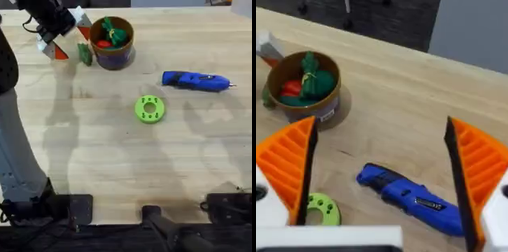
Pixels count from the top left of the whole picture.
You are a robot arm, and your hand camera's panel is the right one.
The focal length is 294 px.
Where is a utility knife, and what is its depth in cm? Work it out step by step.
Location: (411, 199)
Edges: (406, 212), (421, 185)
Size in pixels = √((421 - 406)² + (212 - 185)²) = 31 px
Physical size ≈ 5.3 cm
Distance = focal length · physical size / size in pixels = 294 · 5.3 / 31 = 50.3 cm
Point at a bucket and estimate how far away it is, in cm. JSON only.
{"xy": [304, 87], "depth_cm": 55.1}
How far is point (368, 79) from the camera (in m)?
0.684
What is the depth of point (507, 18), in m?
1.431
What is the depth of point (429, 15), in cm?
201.5
